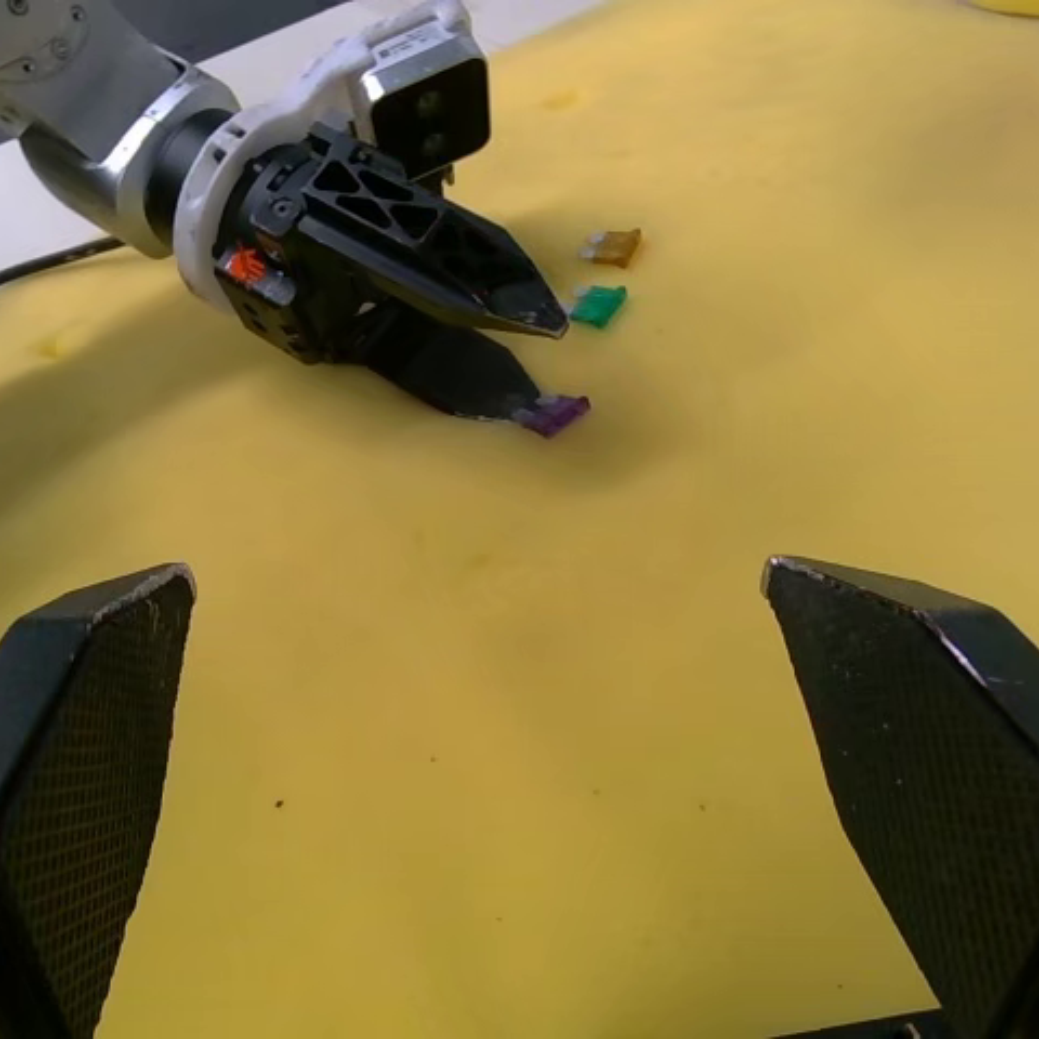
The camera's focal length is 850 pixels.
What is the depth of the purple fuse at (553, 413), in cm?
27.5
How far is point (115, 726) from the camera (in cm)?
7.5
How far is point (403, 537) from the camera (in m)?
0.238
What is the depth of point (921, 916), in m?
0.075
